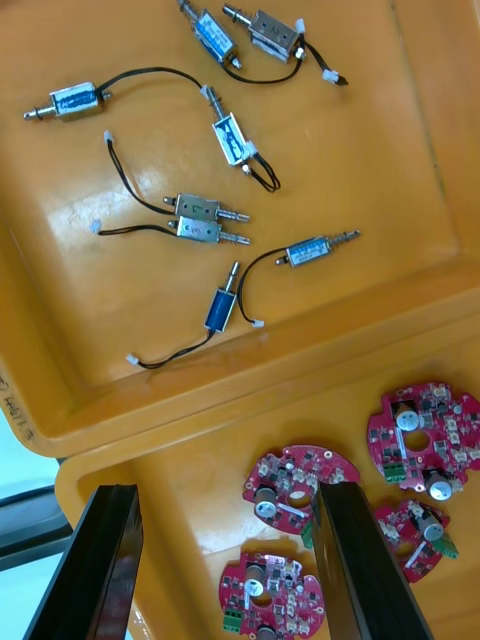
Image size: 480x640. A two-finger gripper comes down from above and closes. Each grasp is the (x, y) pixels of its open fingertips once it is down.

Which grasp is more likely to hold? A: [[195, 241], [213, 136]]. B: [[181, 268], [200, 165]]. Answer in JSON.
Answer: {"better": "B", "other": "blocked"}

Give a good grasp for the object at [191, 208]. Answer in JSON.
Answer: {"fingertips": [[208, 257], [219, 186]]}

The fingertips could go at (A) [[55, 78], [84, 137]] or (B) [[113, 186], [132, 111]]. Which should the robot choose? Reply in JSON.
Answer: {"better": "A", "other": "misses"}

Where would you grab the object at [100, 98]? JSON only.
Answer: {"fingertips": [[66, 75], [88, 134]]}

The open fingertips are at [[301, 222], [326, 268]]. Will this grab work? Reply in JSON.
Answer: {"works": true}

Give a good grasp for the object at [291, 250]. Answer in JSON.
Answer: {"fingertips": [[298, 226], [313, 274]]}

